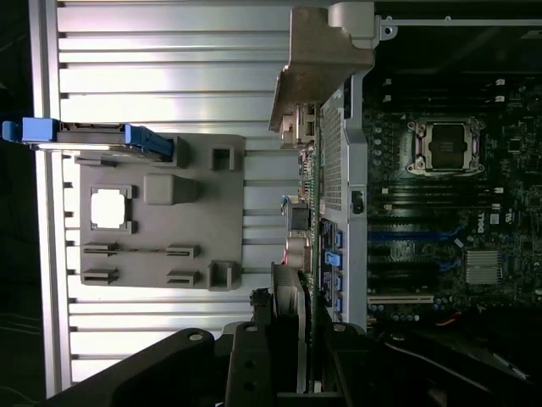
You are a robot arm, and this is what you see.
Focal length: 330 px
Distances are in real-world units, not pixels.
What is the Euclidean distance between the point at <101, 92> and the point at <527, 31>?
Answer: 48.6 cm
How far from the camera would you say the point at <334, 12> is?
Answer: 28.1 cm
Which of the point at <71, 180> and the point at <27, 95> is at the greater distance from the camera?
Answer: the point at <27, 95>
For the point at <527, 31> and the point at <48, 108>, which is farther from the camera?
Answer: the point at <48, 108>
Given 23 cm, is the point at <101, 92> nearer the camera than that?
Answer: nope
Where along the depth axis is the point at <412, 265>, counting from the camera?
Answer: 43.8 cm
